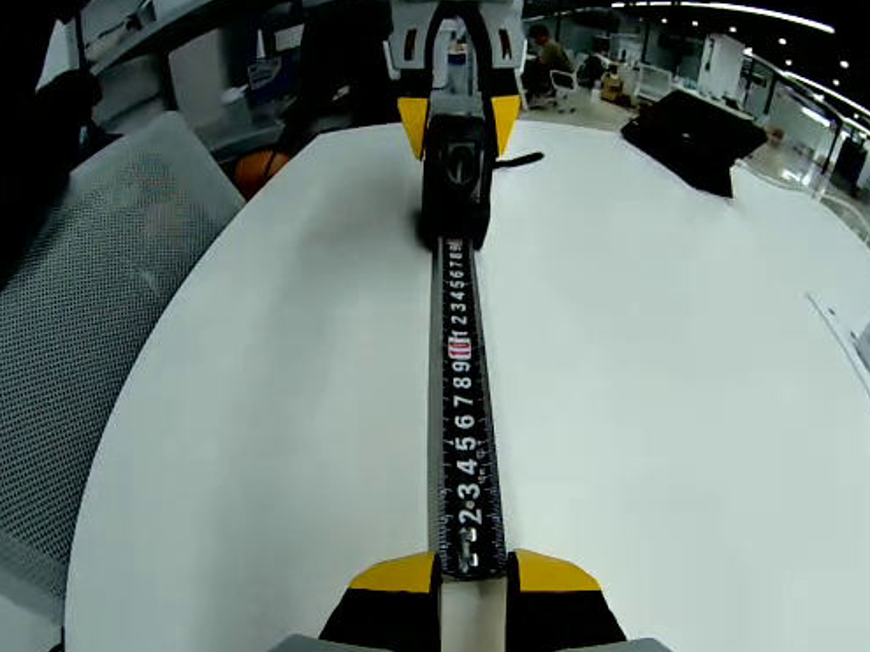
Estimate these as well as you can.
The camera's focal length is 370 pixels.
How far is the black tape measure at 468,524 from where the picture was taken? Around 13 centimeters
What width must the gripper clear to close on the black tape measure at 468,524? Around 2 centimeters
